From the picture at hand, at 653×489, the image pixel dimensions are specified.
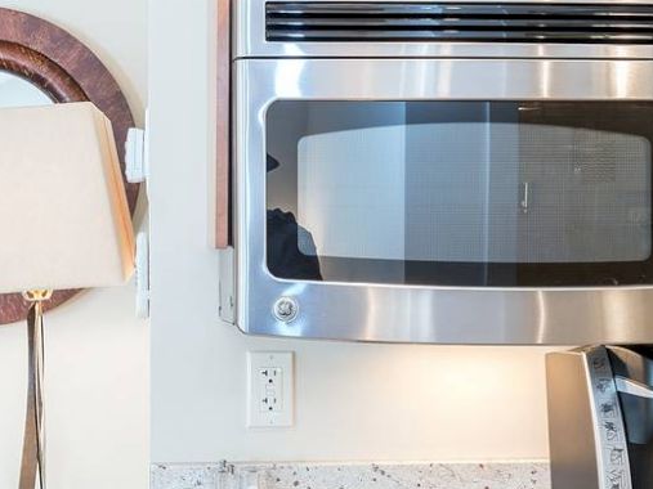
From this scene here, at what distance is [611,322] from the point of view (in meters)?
1.41

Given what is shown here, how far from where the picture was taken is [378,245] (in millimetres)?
1377

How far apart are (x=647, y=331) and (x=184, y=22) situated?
76 centimetres

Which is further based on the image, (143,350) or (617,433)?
(143,350)

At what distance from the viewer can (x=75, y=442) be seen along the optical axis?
2825 millimetres

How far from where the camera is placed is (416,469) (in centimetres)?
172

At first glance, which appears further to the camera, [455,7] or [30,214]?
[30,214]

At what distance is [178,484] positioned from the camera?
5.49ft

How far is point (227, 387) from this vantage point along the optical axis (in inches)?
66.6

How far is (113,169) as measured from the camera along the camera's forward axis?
1791mm

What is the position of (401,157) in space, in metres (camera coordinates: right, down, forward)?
(0.09, -0.10, 1.38)

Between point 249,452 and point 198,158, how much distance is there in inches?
17.1

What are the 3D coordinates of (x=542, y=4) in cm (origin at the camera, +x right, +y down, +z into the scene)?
(26, -29, 142)

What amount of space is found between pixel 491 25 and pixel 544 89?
10cm

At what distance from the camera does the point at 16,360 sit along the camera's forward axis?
281 centimetres

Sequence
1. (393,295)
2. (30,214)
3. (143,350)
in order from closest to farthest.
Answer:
(393,295) < (30,214) < (143,350)

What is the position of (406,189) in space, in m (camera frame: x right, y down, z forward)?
(0.09, -0.06, 1.38)

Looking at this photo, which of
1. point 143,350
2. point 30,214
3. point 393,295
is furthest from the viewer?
point 143,350

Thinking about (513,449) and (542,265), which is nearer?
(542,265)

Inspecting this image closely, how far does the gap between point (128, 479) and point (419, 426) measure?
1.32 m

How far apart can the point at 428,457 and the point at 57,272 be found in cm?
62

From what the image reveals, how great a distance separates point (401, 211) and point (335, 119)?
0.44ft

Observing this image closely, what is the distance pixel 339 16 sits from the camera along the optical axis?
4.56 feet
